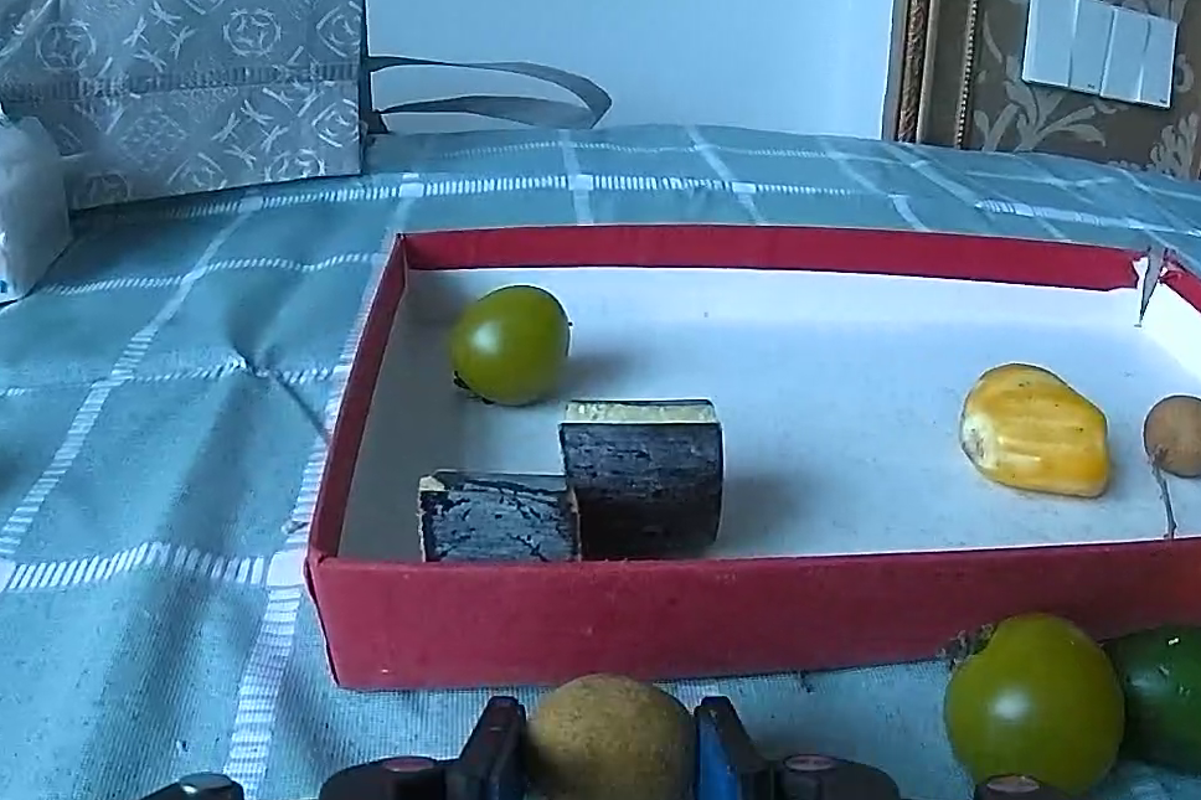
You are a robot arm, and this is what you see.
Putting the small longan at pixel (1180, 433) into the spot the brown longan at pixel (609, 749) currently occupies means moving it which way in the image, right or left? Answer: left
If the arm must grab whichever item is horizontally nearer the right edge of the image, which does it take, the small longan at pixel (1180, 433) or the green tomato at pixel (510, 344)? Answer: the small longan
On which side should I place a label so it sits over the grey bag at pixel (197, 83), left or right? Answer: left
